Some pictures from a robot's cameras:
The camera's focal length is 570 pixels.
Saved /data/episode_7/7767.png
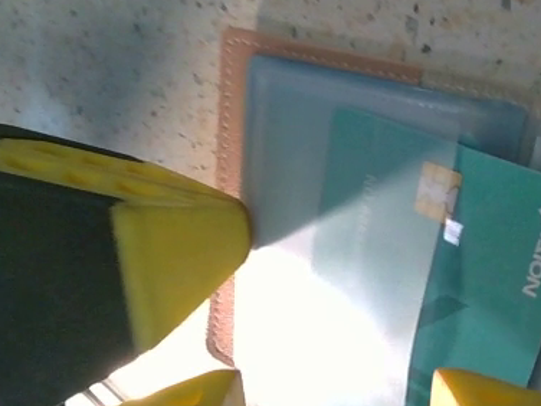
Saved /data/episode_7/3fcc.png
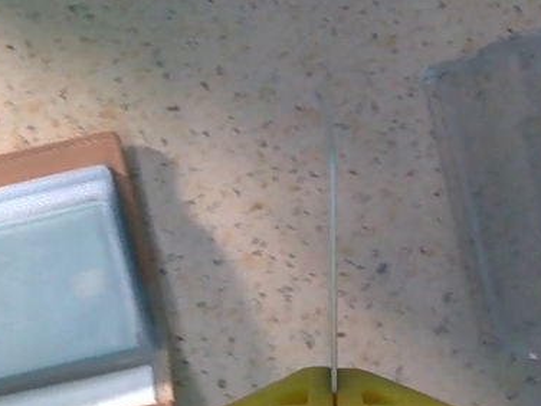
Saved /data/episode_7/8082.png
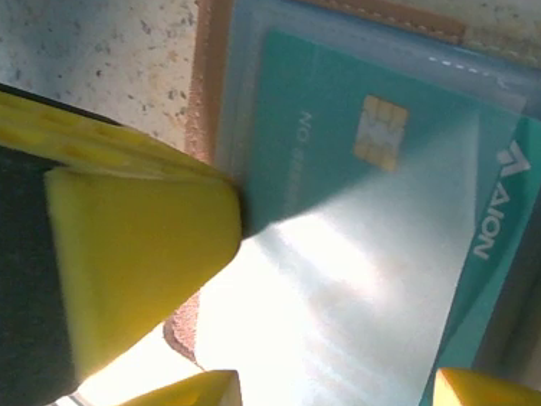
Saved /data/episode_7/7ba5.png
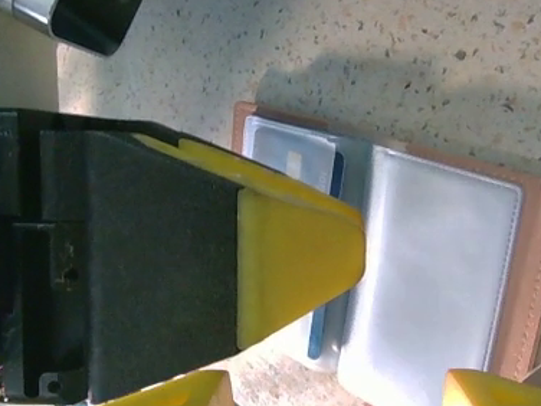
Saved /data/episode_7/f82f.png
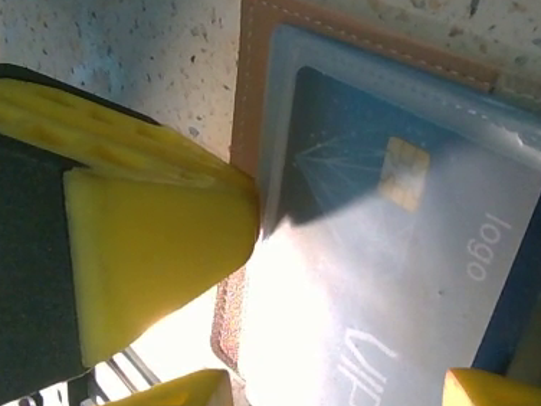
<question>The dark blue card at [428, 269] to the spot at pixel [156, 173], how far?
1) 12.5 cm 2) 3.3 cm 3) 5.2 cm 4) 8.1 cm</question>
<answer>3</answer>
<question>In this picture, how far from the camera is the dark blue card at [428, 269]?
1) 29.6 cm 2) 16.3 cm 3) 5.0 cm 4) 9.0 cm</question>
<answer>4</answer>
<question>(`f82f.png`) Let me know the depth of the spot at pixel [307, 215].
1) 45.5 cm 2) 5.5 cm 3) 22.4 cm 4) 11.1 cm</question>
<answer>4</answer>
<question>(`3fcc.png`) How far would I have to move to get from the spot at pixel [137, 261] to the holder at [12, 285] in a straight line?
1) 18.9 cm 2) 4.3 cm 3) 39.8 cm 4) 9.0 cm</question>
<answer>2</answer>
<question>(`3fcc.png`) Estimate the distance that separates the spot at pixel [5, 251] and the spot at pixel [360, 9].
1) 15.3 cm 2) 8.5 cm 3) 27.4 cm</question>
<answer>1</answer>
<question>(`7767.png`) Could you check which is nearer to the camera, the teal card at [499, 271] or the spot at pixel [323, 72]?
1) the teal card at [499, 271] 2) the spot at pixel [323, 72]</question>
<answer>1</answer>
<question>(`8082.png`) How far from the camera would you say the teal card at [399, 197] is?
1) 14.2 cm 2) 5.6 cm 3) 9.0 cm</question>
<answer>3</answer>
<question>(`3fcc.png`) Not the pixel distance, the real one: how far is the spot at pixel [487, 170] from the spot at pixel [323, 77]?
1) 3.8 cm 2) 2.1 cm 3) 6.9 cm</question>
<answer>3</answer>
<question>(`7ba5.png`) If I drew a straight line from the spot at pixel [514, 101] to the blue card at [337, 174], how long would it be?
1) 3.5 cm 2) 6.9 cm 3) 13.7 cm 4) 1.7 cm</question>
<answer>2</answer>
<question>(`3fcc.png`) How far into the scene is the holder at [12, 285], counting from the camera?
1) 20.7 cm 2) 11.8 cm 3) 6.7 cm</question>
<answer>1</answer>
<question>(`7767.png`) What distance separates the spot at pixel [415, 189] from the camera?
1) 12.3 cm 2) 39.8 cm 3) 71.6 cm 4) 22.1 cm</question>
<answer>1</answer>
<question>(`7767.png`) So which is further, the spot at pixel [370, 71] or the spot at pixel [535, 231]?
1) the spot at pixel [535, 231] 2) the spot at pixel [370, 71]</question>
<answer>2</answer>
